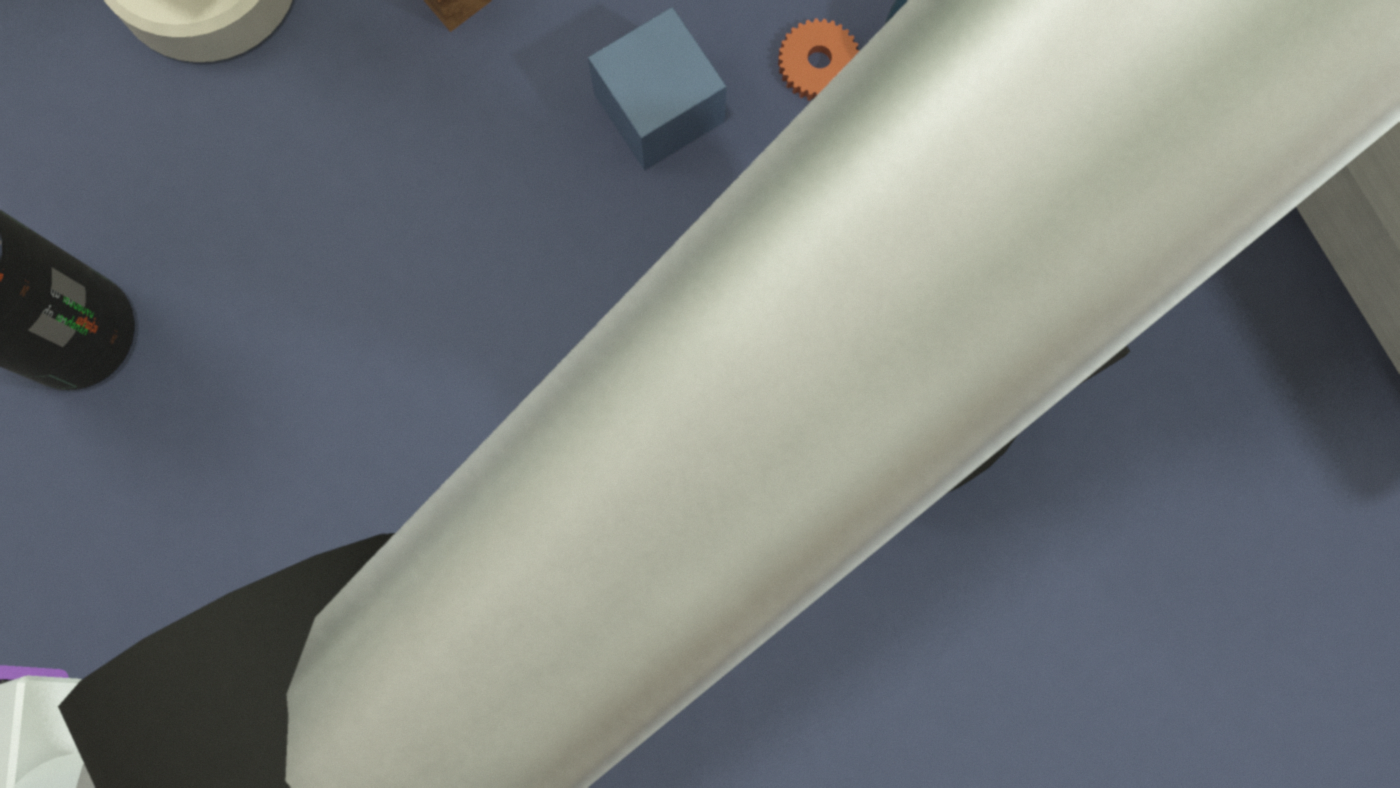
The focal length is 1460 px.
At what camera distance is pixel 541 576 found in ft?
0.86

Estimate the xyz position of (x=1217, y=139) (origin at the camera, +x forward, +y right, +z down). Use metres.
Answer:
(0.206, 0.073, -0.036)

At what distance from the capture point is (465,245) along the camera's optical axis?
64.6 cm

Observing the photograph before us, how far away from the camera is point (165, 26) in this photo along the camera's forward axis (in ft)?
2.06

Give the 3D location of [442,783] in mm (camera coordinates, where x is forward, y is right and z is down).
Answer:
(284, -50, 76)

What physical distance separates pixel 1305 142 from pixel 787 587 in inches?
4.40

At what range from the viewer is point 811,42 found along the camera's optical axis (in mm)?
656

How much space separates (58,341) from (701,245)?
411 mm

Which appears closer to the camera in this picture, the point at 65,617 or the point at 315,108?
the point at 65,617

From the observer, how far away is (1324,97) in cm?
20.4

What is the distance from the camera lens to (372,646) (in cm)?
28.5

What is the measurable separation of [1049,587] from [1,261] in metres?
0.43

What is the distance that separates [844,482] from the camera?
0.790 feet

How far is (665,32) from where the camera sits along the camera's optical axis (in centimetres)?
61.9

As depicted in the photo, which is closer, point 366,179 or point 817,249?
point 817,249

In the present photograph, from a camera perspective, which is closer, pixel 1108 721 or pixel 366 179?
pixel 1108 721

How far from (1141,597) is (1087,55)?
0.46 m

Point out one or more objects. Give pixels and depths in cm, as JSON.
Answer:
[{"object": "gear", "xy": [808, 45], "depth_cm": 65.5}]
